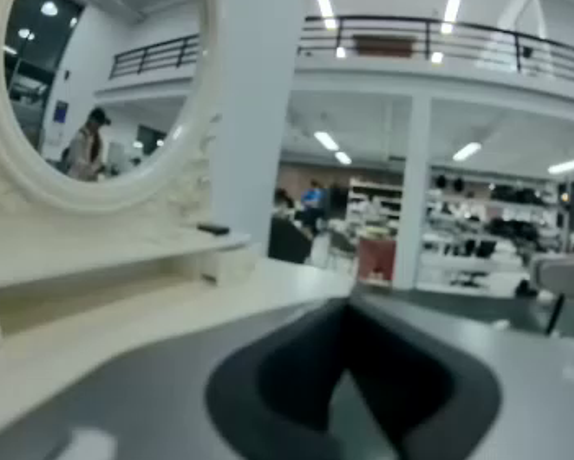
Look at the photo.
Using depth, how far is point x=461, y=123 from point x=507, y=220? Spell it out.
five feet
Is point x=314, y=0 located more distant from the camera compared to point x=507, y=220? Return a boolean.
true
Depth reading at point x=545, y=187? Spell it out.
seven feet
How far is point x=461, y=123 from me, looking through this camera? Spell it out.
nine feet
